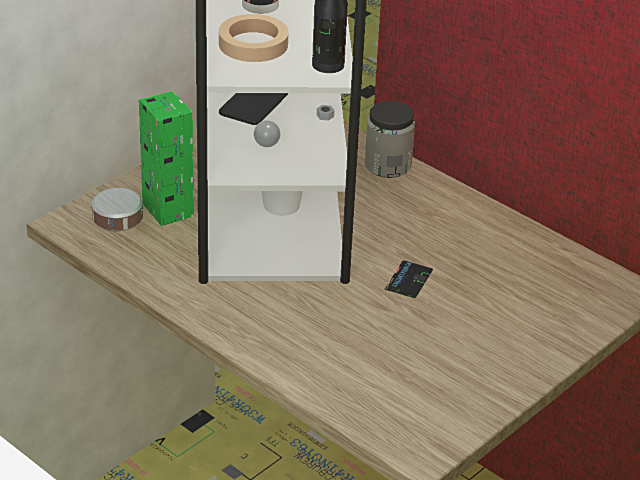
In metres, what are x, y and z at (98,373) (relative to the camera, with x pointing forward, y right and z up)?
(3.340, -0.464, -0.280)

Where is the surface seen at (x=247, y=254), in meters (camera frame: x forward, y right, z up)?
(2.604, -0.118, -0.024)

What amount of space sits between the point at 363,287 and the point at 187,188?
34.7 cm

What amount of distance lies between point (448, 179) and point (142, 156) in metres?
0.548

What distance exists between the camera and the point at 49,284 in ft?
10.168

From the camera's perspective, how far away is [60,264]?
309.8cm

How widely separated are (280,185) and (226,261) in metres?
0.199

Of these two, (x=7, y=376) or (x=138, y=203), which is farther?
(x=7, y=376)

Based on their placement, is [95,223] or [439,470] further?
[95,223]

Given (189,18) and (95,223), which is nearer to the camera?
(95,223)

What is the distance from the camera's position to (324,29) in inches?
92.30

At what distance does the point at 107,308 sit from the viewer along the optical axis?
3267 mm

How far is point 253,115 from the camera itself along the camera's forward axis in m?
2.600

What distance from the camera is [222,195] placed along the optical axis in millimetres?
2736

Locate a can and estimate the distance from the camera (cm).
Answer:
(117, 209), 265.0 cm

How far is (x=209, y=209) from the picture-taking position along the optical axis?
270.2cm

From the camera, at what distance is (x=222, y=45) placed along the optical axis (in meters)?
2.420

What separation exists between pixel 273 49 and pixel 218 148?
0.212 metres

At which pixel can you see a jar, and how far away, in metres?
(389, 139), 2.761 metres
